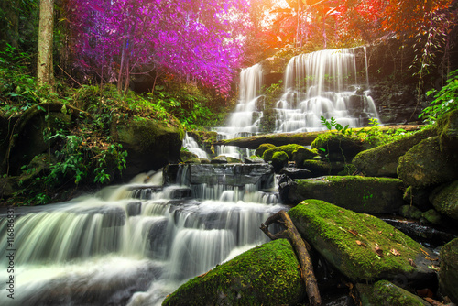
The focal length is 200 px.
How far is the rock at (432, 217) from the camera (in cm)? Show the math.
Opposite edges: (425, 211), (440, 223)
True span ≈ 28.9 cm
Span in the image = √((440 - 425)² + (223 - 211)²) = 19 px
Distance from the camera = focal length × true span / span in the image = 200 × 28.9 / 19 = 304.2 cm
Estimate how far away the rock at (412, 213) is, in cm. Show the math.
Opposite edges: (399, 209), (421, 214)
True span ≈ 37.3 cm
Span in the image = √((421 - 399)² + (214 - 209)²) = 23 px
Distance from the camera = focal length × true span / span in the image = 200 × 37.3 / 23 = 324.3 cm
